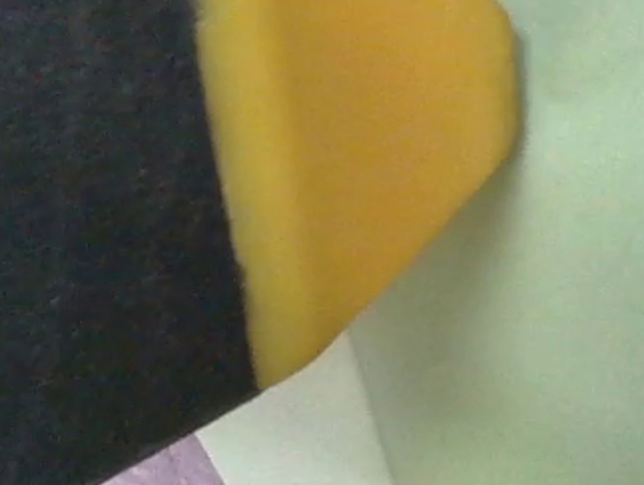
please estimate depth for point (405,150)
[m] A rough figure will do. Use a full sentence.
The camera sees point (405,150) at a depth of 0.06 m.
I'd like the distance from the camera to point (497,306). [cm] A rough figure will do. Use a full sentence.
Relative to the camera, point (497,306) sits at a depth of 9 cm.
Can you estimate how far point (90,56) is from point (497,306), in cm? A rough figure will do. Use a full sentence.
The real-world distance between point (497,306) and point (90,56) is approximately 6 cm.
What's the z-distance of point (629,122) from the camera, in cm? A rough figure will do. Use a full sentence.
Along the camera's viewing axis, point (629,122) is 8 cm out.
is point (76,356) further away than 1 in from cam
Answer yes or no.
Yes.
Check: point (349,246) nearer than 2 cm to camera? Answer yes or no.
No.
